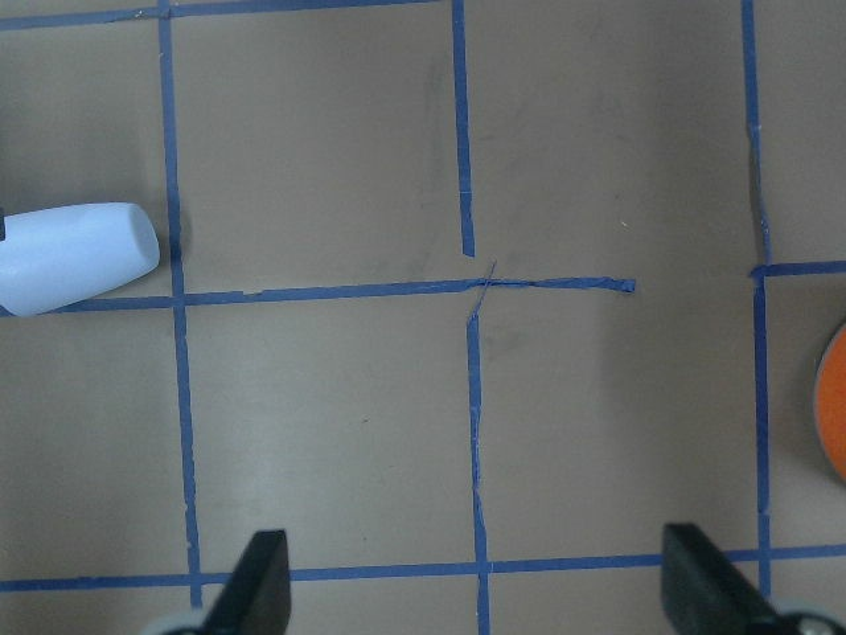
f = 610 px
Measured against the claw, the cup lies left.
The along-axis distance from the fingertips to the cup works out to thirty centimetres.
